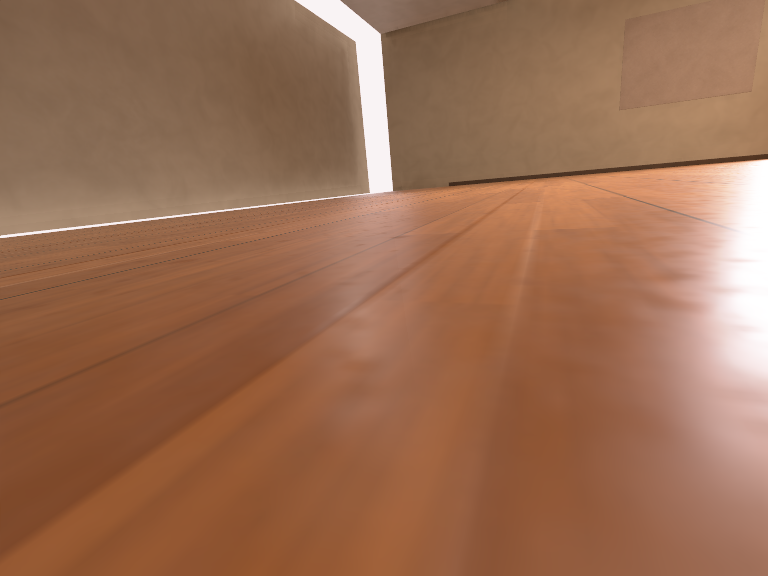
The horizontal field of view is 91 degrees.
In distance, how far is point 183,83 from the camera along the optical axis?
4.438 m

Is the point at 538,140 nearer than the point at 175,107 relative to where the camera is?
No

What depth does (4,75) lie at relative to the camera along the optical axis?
9.773 ft

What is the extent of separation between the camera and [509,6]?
6894mm

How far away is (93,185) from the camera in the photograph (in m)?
3.579

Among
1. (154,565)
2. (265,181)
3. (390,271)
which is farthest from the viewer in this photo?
(265,181)

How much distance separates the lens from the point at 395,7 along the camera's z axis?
676.1cm

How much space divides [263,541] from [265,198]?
20.020 feet

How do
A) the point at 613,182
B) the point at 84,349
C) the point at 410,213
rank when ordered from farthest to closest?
1. the point at 613,182
2. the point at 410,213
3. the point at 84,349

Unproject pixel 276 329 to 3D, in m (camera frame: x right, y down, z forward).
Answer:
(-0.084, 0.033, 0.296)

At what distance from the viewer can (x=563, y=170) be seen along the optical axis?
7.269 metres

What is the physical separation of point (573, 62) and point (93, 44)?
7.121 meters

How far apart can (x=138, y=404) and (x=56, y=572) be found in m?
0.100

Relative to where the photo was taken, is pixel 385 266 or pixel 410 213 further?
pixel 410 213

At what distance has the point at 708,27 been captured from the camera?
235.02 inches

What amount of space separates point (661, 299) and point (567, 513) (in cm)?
23.8

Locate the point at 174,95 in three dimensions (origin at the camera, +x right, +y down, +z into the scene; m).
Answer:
(-2.402, -2.207, 4.335)

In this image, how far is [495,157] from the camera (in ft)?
25.149

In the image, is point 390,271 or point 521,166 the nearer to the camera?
point 390,271

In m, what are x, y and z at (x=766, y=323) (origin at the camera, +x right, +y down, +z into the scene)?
(0.232, 0.022, 0.229)

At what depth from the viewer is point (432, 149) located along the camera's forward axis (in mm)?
8096

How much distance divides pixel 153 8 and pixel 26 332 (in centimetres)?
529.1

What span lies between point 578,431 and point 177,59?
5570 mm
